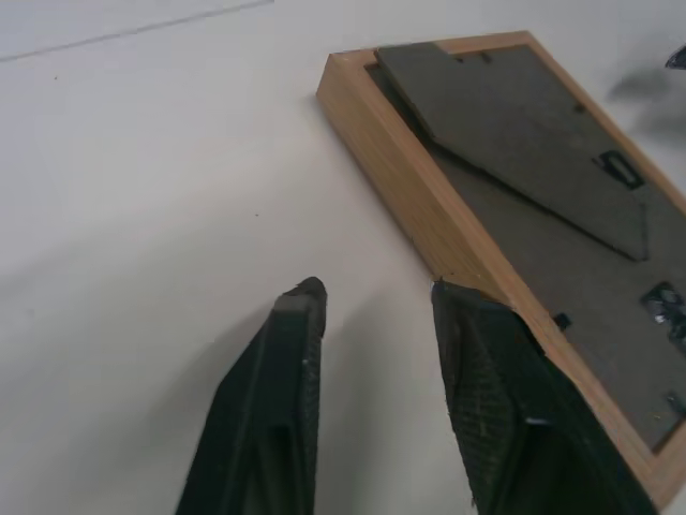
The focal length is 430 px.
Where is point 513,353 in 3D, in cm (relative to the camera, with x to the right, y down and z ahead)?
(2.7, 1.5, 6.8)

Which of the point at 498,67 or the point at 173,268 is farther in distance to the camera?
the point at 498,67

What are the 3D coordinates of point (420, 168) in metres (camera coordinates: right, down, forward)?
(0.025, -0.029, 0.134)

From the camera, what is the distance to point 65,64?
0.140 metres

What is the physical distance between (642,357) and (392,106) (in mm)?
114

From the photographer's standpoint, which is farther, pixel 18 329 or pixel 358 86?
pixel 358 86

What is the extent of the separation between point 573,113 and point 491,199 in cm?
8.5

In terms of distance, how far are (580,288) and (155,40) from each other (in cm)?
17.4

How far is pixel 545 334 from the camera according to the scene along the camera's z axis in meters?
0.120

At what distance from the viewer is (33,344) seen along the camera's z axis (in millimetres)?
99

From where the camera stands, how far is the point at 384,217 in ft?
0.494

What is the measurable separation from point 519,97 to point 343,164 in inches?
3.19

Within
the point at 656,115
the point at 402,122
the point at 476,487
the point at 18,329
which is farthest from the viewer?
the point at 656,115

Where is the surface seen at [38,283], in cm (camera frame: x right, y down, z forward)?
(-7.7, 0.6, 10.6)

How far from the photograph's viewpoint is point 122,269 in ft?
0.372

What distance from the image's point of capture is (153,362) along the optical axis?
0.105m

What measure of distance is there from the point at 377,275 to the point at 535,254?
0.165ft

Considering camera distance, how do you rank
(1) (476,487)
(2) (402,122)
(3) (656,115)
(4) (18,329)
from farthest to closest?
1. (3) (656,115)
2. (2) (402,122)
3. (4) (18,329)
4. (1) (476,487)

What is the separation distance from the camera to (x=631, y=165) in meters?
0.181

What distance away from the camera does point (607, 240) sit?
147mm

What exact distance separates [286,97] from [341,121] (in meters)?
0.025

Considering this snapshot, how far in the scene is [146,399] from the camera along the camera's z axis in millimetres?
100

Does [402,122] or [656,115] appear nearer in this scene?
[402,122]
